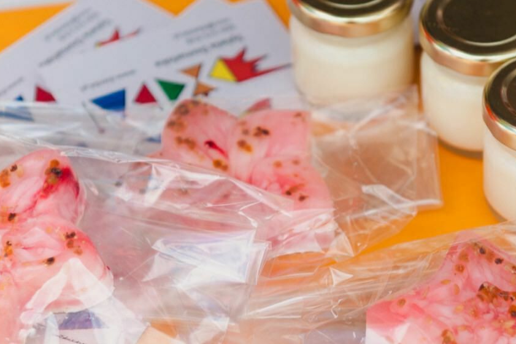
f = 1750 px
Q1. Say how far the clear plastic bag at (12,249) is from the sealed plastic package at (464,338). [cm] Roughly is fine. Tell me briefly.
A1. About 14 centimeters.

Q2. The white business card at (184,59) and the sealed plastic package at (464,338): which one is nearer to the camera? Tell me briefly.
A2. The sealed plastic package, by the look of it.

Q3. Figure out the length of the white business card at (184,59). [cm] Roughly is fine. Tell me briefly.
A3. close to 9 centimeters

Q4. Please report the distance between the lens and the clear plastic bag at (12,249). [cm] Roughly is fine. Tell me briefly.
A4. Around 54 centimeters.

